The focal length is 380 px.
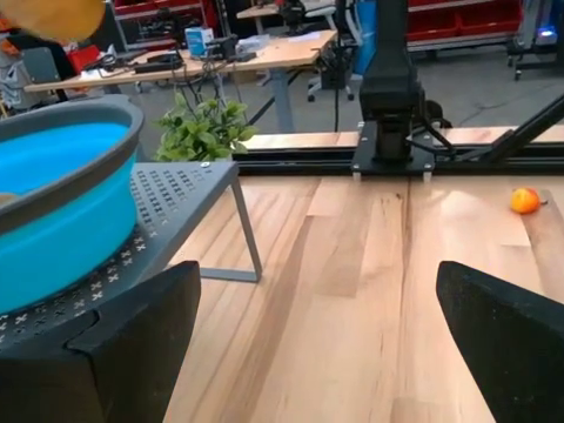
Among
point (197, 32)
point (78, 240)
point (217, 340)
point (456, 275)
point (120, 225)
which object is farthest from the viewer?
point (197, 32)

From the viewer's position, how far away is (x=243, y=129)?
1.962ft

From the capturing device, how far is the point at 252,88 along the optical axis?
3625 millimetres

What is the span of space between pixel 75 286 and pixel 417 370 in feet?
0.90

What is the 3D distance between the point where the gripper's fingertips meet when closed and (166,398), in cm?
5.0

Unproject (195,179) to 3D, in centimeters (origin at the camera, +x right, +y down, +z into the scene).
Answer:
(-7.9, -3.0, 35.1)

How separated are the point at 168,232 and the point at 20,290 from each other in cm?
9.9

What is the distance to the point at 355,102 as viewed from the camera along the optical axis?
3.35 metres

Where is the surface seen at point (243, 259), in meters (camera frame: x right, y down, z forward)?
(-0.048, 0.060, 0.483)

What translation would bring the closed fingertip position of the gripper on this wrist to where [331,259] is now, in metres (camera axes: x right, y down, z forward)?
(0.049, 0.037, 0.349)

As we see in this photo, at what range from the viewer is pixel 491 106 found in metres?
2.92

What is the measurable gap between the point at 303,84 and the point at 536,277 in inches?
147.28

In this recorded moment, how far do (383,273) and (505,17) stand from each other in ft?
13.86

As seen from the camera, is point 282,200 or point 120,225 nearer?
point 120,225

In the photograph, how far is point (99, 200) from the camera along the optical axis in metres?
0.22

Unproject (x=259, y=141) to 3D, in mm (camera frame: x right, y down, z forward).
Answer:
(-47, -145, 796)

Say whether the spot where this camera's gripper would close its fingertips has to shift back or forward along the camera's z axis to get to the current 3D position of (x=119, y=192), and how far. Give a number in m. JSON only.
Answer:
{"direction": "forward", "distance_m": 0.130}

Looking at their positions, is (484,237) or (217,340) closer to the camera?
(217,340)

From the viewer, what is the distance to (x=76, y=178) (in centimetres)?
19.3

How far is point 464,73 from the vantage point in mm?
3663

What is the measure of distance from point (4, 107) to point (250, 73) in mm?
1957

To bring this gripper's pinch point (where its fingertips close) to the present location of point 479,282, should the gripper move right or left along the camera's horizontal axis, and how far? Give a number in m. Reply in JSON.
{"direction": "right", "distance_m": 0.035}

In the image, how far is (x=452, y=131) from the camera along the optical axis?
69.6cm

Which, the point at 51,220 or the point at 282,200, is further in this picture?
the point at 282,200

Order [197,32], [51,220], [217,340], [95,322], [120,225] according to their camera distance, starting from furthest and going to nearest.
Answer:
[197,32]
[217,340]
[120,225]
[51,220]
[95,322]

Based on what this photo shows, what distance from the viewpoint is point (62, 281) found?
0.748 feet

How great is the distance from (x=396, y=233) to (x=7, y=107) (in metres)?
2.91
